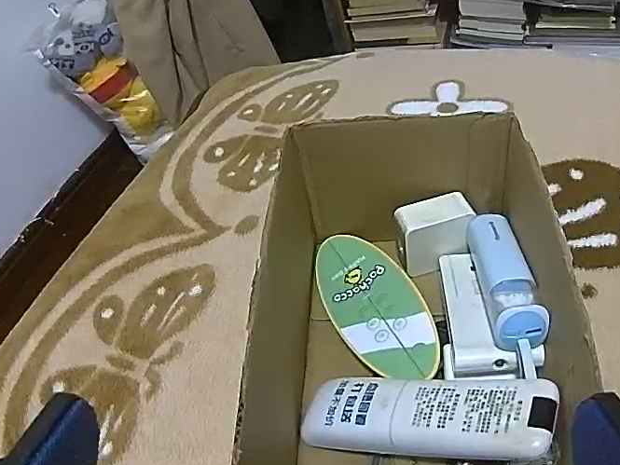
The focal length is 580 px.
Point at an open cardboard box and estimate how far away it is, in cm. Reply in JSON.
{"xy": [269, 279], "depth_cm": 28.1}
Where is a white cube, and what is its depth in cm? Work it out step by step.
Pixel: (434, 229)
Edge pixels: (401, 244), (467, 226)
Span in the image = √((467 - 401)² + (244 - 226)²) = 68 px
Physical span ≈ 4.5 cm
Depth = focal length × physical span / span in the image = 580 × 4.5 / 68 = 38.4 cm
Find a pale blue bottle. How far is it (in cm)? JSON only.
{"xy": [507, 269], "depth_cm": 30.0}
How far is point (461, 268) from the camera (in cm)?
35.9
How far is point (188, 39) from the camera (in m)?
1.174
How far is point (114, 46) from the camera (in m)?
1.149
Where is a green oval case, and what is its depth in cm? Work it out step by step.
Pixel: (367, 307)
Edge pixels: (340, 335), (413, 284)
Span in the image = √((413 - 340)² + (335 - 284)²) = 89 px
Physical span ≈ 5.4 cm
Depth = focal length × physical span / span in the image = 580 × 5.4 / 89 = 35.2 cm
